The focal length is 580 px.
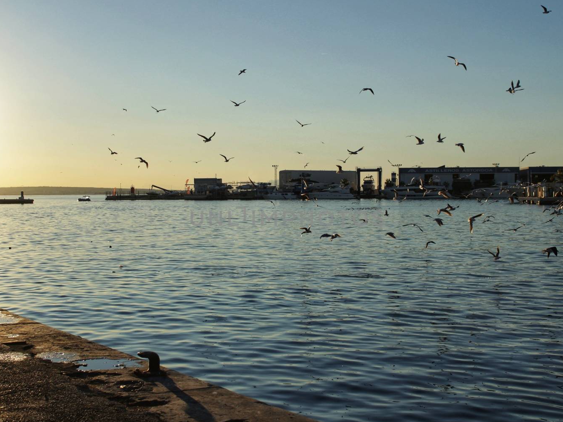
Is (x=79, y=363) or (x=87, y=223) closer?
(x=79, y=363)

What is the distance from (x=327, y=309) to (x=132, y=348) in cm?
626

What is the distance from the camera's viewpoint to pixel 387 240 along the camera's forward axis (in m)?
43.5

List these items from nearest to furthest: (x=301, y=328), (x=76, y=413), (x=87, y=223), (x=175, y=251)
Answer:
(x=76, y=413) < (x=301, y=328) < (x=175, y=251) < (x=87, y=223)

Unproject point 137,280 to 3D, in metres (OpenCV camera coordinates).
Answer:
(-5.78, 2.81, 23.07)

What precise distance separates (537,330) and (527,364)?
3151 millimetres

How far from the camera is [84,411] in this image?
255 inches

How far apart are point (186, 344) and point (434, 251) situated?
978 inches

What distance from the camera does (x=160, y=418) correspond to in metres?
6.46

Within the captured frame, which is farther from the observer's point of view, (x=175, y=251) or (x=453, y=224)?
(x=453, y=224)

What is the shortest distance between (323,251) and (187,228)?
101 ft

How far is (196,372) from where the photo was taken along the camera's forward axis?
10578 millimetres

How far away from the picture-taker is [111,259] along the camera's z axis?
31.0 meters

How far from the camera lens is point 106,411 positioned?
6466 millimetres

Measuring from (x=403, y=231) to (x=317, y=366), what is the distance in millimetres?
44421

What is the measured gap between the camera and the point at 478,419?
836 cm

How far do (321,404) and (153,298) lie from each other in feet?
36.3

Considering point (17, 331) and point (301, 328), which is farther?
point (301, 328)

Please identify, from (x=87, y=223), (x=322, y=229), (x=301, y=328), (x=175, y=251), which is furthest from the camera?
(x=87, y=223)

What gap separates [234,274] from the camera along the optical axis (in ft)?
82.0

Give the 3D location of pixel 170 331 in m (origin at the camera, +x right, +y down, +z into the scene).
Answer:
(-2.71, 2.95, 13.99)

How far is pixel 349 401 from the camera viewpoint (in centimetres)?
904

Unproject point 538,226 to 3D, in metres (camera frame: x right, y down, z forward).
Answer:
(26.54, 1.58, 59.22)
